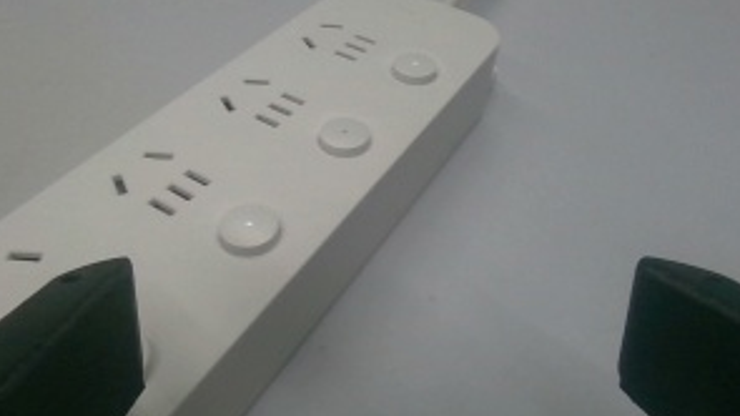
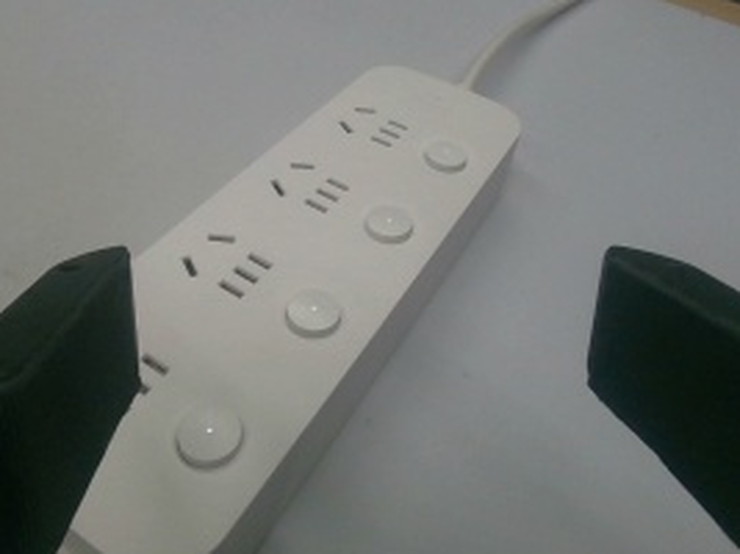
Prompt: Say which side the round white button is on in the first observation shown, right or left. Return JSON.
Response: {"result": "left"}

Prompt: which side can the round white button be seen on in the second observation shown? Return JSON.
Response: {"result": "left"}

